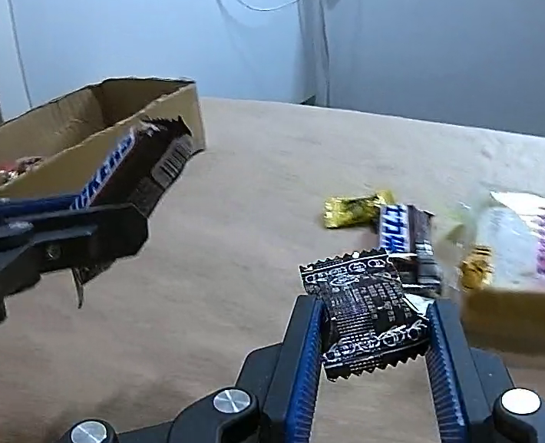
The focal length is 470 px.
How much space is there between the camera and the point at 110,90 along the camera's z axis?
50.1 centimetres

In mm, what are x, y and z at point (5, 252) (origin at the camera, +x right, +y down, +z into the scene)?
(-72, 9, 111)

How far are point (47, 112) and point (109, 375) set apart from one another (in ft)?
1.145

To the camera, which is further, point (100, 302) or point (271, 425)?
point (100, 302)

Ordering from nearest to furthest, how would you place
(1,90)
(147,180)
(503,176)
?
1. (147,180)
2. (503,176)
3. (1,90)

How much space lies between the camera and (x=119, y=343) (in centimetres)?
23.8

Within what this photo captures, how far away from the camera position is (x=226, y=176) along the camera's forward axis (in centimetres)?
39.2

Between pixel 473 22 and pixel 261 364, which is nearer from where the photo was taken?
pixel 261 364

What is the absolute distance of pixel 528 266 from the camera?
19.0cm

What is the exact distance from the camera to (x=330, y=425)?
18.1cm

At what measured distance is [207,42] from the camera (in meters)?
0.681

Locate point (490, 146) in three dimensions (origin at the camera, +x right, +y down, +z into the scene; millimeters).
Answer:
(189, -66, 380)

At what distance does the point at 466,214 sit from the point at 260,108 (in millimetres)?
298

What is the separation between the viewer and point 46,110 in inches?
18.17

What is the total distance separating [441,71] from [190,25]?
1.502ft

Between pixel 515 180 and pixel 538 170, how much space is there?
29 mm

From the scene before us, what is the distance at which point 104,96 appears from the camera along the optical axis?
0.509 metres

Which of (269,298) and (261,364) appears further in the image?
(269,298)

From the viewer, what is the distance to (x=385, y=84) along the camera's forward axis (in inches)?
34.39

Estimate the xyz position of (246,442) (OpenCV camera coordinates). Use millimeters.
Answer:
(-6, 39, 78)

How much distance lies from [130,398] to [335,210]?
180 mm

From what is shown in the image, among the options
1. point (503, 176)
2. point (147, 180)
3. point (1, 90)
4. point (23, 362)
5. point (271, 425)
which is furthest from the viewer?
point (1, 90)

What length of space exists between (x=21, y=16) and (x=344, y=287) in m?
0.475
